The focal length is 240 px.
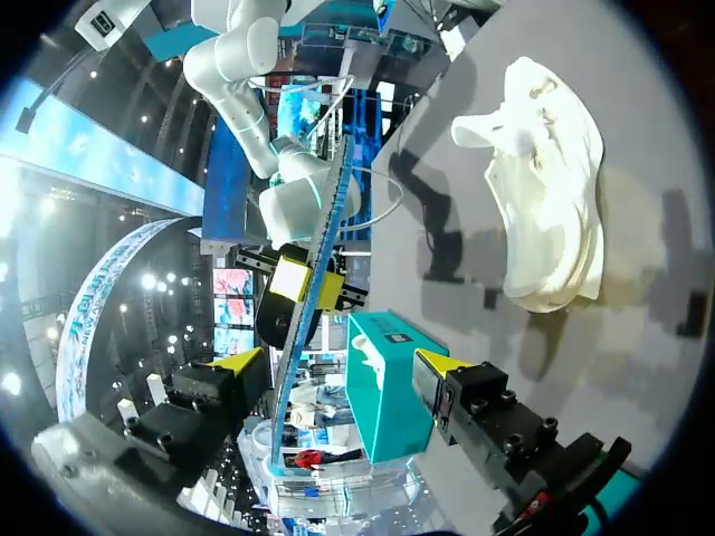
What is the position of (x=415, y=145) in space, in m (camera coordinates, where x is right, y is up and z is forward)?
(0.176, 0.330, 0.565)

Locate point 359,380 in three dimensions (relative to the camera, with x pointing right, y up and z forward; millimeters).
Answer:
(31, -397, 765)

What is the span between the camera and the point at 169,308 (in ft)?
15.747

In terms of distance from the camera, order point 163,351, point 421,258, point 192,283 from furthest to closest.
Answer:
point 192,283, point 163,351, point 421,258

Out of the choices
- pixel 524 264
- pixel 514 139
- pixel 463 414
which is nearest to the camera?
pixel 463 414

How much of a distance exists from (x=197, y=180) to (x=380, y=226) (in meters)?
6.914

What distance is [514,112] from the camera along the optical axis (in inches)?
5.71

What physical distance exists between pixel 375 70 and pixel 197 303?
733.1cm

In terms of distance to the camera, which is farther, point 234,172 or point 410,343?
point 234,172

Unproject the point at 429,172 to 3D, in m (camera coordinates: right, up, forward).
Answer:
(0.187, 0.224, 0.504)

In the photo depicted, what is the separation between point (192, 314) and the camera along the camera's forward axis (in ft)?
19.571

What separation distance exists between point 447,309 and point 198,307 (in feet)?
24.542

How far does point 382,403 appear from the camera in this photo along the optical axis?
400 mm

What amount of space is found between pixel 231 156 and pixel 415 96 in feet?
6.758

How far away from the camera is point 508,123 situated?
12.8 cm

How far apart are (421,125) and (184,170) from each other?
6719mm

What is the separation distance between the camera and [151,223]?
12.622 feet

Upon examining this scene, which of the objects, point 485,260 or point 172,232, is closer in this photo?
point 485,260

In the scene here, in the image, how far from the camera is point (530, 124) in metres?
0.130

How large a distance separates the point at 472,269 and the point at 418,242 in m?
0.223

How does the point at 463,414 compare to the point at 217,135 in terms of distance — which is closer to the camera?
the point at 463,414

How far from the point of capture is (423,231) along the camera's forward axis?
1.801 feet

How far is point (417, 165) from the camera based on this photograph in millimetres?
565
